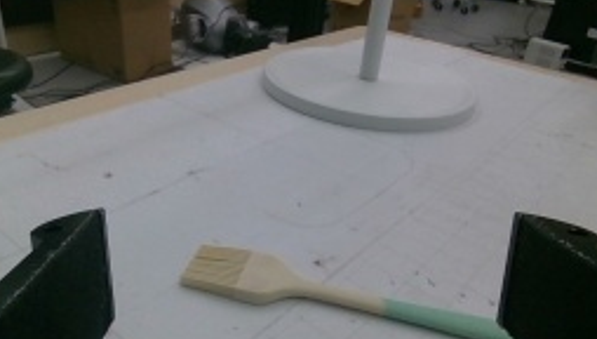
Measured in 3D, the distance from the surface at <356, 173> to the surface at <189, 12> is 99.6 inches.
Behind the surface at <452, 227>, at a greater camera distance, sits the surface at <189, 12>, by 93.2 inches.
A straight line from the surface at <452, 158> to the surface at <367, 175> would be 3.2 inches long.
From where the picture was taken, the surface at <356, 173> is about 14.3 inches away.
